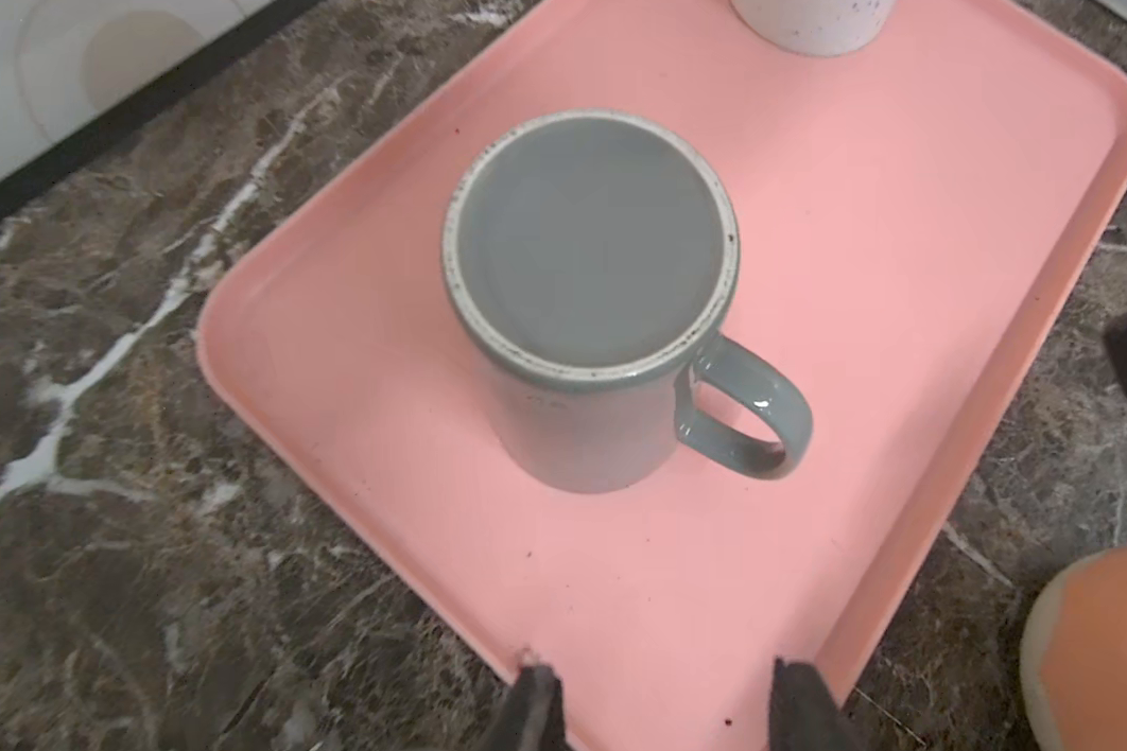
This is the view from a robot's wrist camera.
[request] Is a small rightward camera yaw a good way to centre the pink tray @ <926, 170>?
[reply] Yes.
[request] Someone directly in front of the camera, looking back at it, wants to face the pink tray @ <926, 170>. Should they turn left or right?
[reply] Left.
